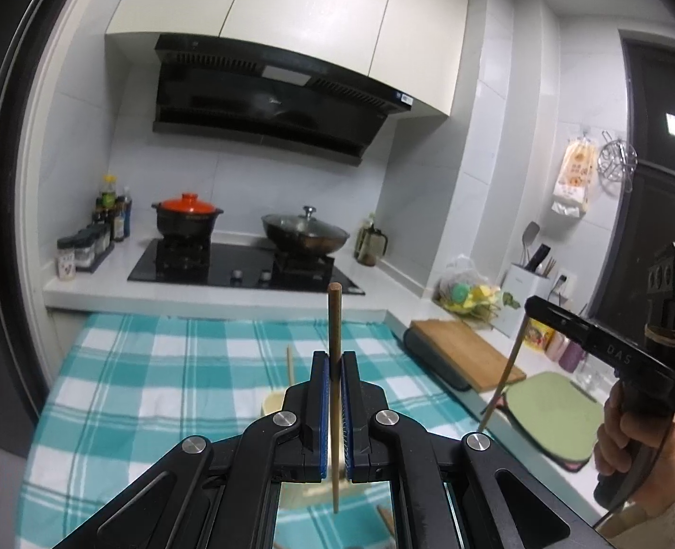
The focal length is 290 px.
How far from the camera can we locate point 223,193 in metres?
1.12

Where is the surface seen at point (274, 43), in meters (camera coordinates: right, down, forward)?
(-0.180, -0.686, 0.655)

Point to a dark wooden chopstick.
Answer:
(333, 323)

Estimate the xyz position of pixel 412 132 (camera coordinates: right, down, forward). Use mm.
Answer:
(338, -639, 1188)

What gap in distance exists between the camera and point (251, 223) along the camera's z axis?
48.07 inches

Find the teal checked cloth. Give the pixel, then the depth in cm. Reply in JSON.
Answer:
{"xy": [153, 365], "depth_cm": 48.2}

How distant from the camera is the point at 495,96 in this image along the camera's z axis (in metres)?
0.88

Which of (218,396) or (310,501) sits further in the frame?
(218,396)

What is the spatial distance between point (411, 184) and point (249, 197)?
68.7 centimetres

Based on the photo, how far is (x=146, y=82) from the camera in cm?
79.7

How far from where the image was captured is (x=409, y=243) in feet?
3.88

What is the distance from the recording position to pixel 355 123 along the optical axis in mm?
1050

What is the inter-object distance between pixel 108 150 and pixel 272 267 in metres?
0.83

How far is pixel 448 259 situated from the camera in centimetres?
106.3

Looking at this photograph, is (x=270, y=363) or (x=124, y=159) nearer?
(x=270, y=363)

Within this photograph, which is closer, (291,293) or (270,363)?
(270,363)

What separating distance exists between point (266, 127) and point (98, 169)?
2.179ft

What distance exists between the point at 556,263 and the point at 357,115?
3.102 feet

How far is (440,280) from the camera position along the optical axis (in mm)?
1076
